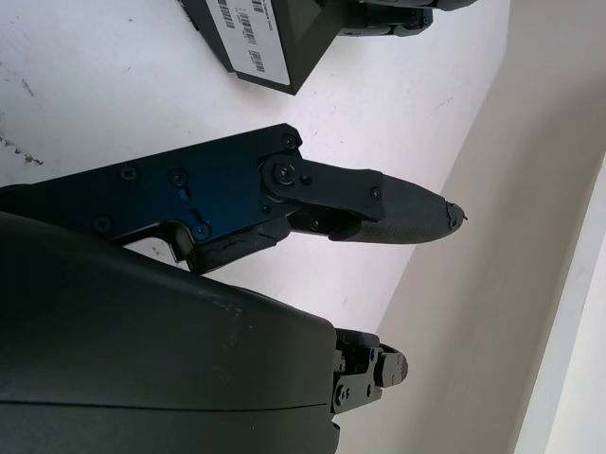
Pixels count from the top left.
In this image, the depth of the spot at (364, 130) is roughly 40 centimetres.
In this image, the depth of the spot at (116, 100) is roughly 18 centimetres.
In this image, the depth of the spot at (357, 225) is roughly 10 centimetres.
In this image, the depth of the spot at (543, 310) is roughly 74 centimetres.
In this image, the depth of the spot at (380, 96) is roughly 40 centimetres.
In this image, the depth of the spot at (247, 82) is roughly 24 centimetres.
